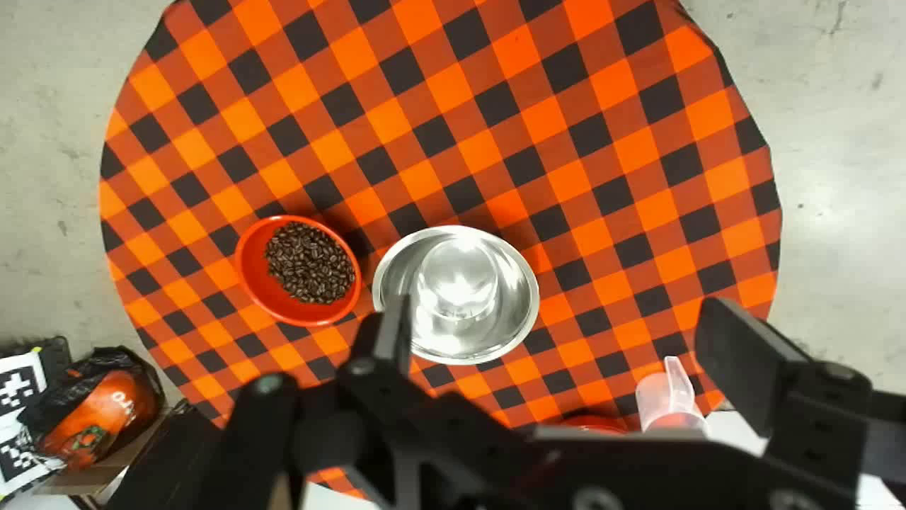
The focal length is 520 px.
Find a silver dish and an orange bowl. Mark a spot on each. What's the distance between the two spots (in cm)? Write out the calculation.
Silver dish: at (459, 283), depth ≈ 68.6 cm
Orange bowl: at (255, 262), depth ≈ 67.5 cm
Difference across the image ≈ 26.7 cm
Depth difference = 68.6 − 67.5 = 1.1 cm
Total distance = √(difference across the image² + depth difference²) = √(26.7² + 1.1²) = 26.7 cm
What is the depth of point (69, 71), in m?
1.354
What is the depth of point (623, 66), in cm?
54.4
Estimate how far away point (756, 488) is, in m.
0.076
